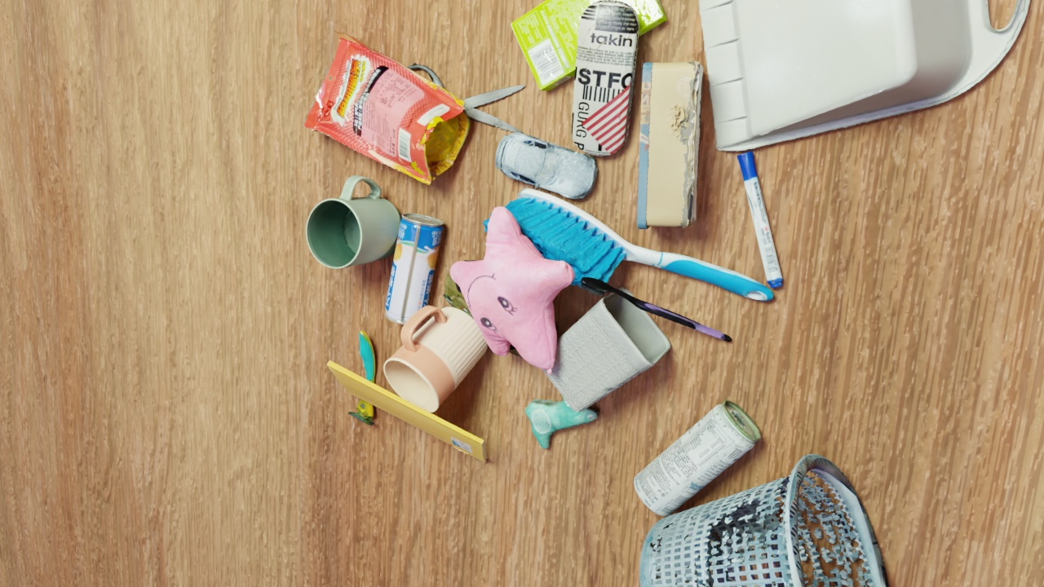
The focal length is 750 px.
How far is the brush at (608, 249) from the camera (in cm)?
82.6
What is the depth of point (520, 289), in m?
0.781
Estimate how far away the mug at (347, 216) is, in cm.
93.3
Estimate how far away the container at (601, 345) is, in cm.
84.9
